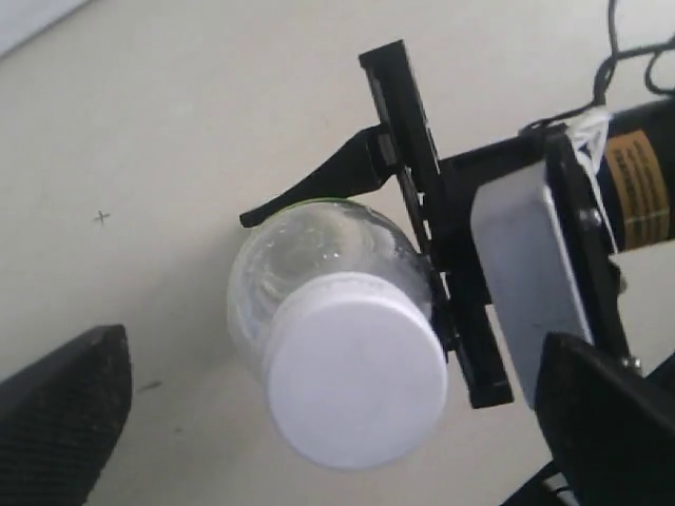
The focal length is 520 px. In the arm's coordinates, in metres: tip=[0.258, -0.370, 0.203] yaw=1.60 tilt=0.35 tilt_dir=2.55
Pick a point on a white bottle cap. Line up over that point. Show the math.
White bottle cap: pixel (354, 383)
Spot straight below the gripper: (342, 368)
Error right in the picture ≈ -0.002 m
Error up in the picture ≈ 0.003 m
Picture right, in the arm's axes = (cos(yaw), sin(yaw)) = (cos(1.60), sin(1.60)) = (-0.029, 1.000)
Picture up, in the arm's axes = (-sin(yaw), cos(yaw)) = (-1.000, -0.029)
Move = error right × picture right + error up × picture up = -0.002 × (-0.029, 1.000) + 0.003 × (-1.000, -0.029) = (-0.003, -0.002) m
New position = tip + move = (0.258, -0.370) + (-0.003, -0.002) = (0.255, -0.372) m
Distance to move = √((-0.003)² + (-0.002)²) = 0.004 m
Lined up already (within 0.02 m)? 0.004 < 0.02, so yes
